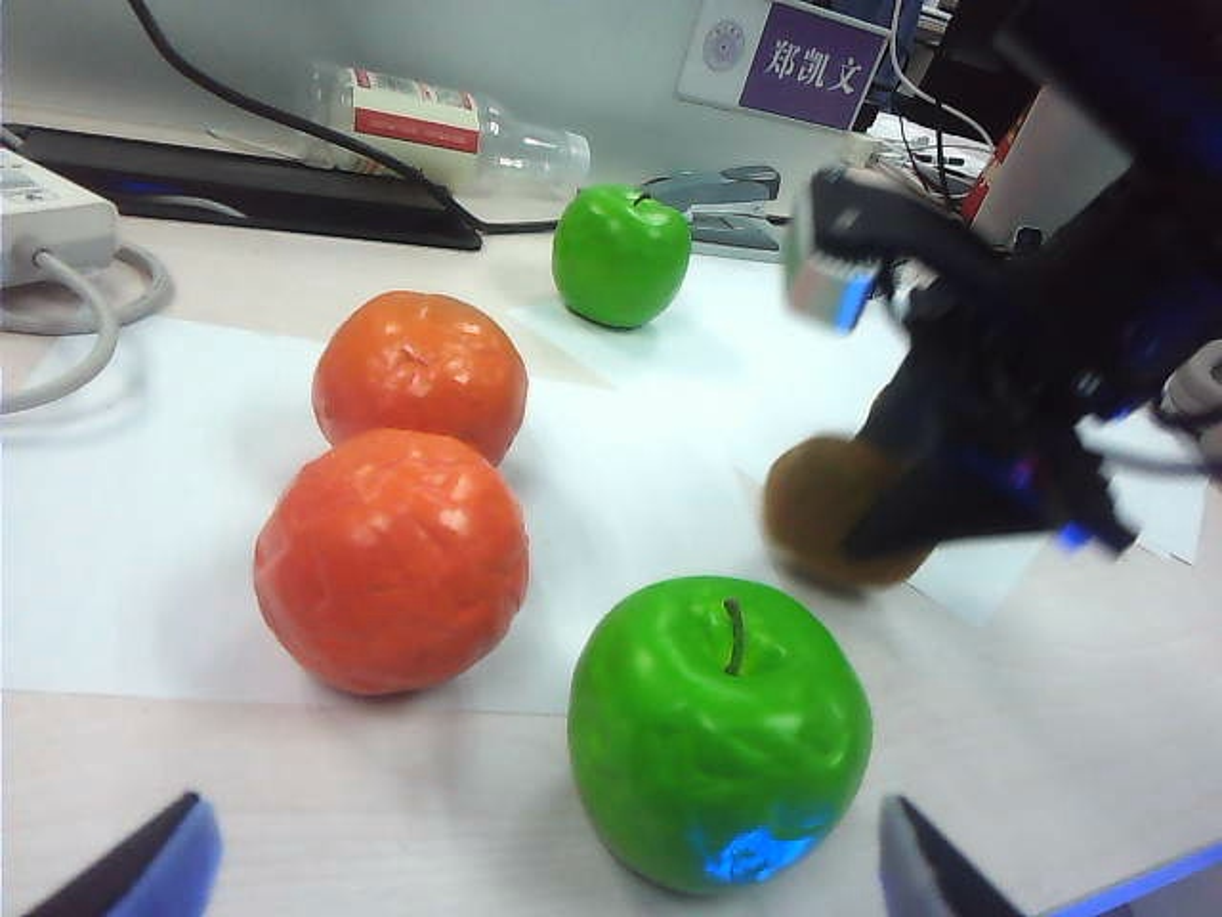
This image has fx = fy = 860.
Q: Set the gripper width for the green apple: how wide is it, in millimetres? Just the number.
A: 79
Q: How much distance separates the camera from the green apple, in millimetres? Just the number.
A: 203
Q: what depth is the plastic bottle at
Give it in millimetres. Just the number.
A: 583
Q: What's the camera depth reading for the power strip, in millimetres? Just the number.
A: 369
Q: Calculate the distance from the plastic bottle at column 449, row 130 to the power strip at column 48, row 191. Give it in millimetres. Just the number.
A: 271
